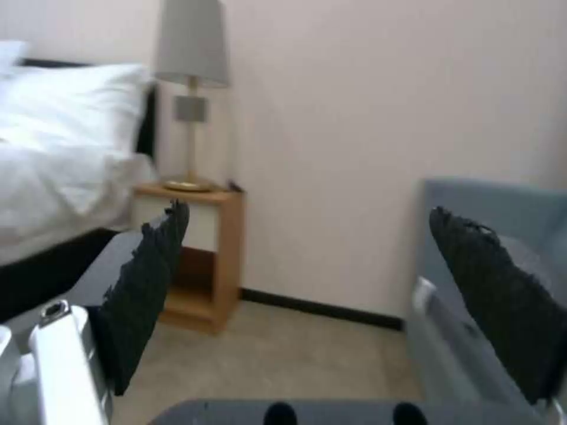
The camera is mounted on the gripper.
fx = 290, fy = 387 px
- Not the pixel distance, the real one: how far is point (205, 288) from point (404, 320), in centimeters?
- 96.3 cm
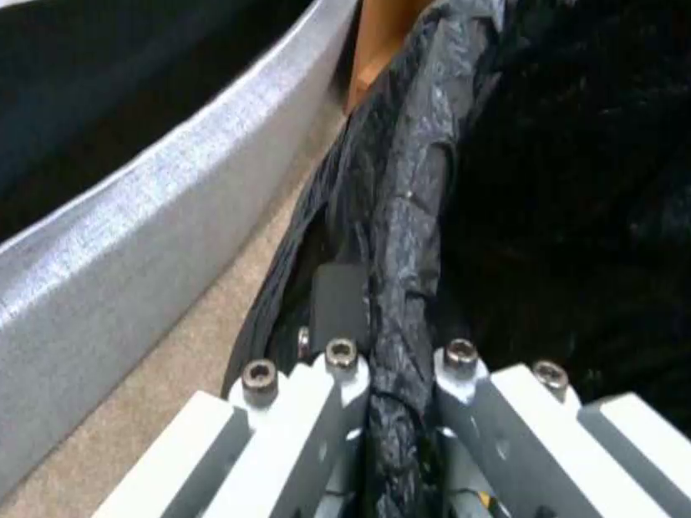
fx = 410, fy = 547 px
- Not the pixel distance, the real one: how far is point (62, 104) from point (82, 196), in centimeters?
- 6.3 cm
